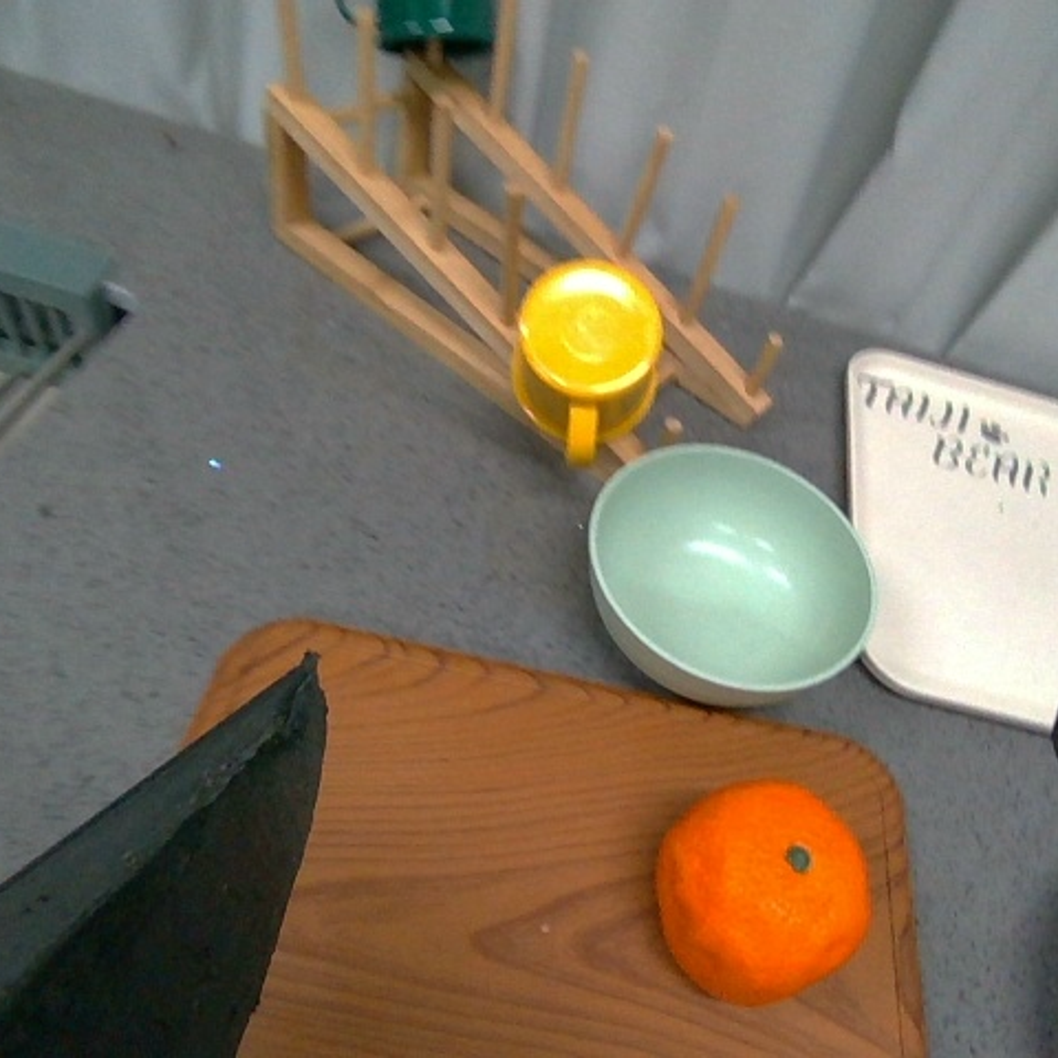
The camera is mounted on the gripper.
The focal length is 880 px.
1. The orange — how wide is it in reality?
about 7.4 centimeters
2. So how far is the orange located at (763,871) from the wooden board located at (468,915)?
about 11.2 centimeters
